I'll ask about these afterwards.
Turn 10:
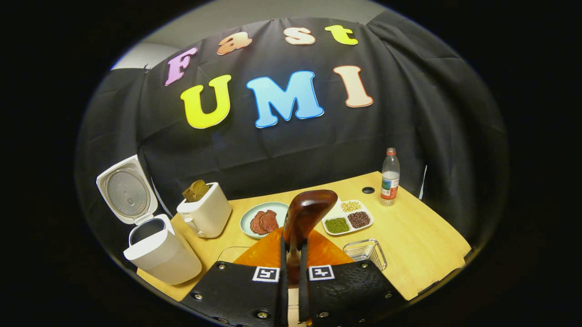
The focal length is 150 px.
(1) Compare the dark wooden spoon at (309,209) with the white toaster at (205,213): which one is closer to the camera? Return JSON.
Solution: {"result": "dark wooden spoon"}
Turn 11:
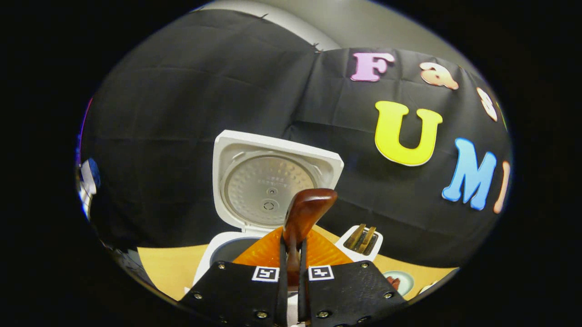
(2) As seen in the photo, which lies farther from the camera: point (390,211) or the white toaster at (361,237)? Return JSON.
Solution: {"result": "point (390,211)"}
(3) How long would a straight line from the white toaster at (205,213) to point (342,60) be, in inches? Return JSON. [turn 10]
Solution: {"result_in": 41.4}
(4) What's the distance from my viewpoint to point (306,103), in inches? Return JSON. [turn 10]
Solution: {"result_in": 26.3}
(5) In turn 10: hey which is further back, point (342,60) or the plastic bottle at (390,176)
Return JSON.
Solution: {"result": "point (342,60)"}
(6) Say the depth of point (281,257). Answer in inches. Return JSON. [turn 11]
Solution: {"result_in": 3.3}
